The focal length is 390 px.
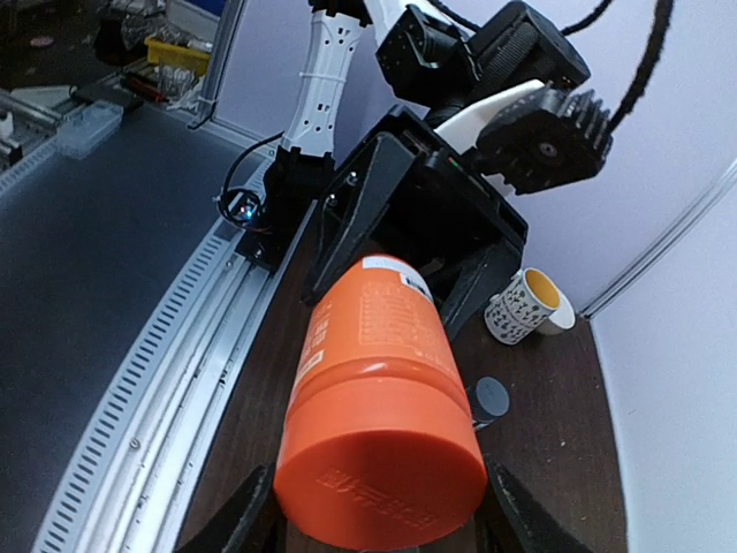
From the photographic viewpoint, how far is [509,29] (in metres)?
0.201

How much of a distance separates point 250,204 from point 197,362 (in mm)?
289

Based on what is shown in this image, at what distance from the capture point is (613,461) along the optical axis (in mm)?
593

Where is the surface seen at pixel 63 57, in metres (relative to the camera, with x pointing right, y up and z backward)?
(-2.156, 1.504, -1.820)

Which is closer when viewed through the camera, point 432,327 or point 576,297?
point 432,327

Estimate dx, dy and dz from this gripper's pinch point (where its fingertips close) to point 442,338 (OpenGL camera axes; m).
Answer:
(0.019, 0.035, -0.023)

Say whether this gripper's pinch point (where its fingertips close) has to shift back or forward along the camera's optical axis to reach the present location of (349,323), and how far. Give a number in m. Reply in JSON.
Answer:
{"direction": "forward", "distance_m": 0.019}

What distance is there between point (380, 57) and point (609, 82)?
510 mm

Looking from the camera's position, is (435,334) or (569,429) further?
(569,429)

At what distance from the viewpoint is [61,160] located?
48.1cm

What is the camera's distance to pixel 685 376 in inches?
22.42

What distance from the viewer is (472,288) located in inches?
6.79

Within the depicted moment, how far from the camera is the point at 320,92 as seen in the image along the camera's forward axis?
1.510 feet

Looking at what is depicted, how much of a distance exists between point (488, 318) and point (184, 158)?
1.984ft

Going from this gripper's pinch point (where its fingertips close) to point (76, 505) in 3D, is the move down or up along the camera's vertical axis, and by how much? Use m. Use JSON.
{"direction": "down", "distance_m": 0.166}

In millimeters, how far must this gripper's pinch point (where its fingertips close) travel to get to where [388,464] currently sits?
25

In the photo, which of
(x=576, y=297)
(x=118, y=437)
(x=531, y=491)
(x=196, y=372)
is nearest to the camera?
(x=118, y=437)

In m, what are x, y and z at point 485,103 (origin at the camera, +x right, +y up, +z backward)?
(0.051, 0.077, -0.161)

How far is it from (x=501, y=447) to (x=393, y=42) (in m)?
0.533

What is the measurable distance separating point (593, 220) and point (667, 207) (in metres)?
0.189

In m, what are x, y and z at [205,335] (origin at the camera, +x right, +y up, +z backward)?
(-0.203, -0.075, -0.437)

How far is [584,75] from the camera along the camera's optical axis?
7.30 inches

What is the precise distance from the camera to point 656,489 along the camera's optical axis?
509 mm

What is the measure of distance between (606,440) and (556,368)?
0.185 meters

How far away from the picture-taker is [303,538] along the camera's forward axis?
0.336 meters

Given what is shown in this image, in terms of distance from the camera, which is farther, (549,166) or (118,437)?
(118,437)

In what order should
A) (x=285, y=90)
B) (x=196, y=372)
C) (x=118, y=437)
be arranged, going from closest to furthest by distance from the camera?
(x=118, y=437), (x=196, y=372), (x=285, y=90)
